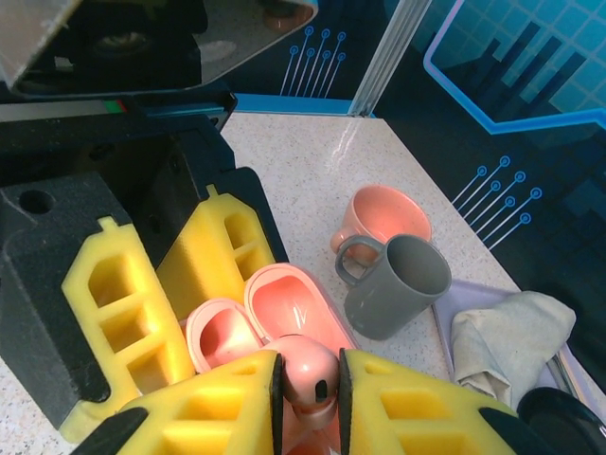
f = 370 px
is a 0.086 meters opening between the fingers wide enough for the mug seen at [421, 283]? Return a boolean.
false
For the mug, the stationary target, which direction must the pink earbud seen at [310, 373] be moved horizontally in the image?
right
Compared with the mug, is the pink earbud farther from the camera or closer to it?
closer
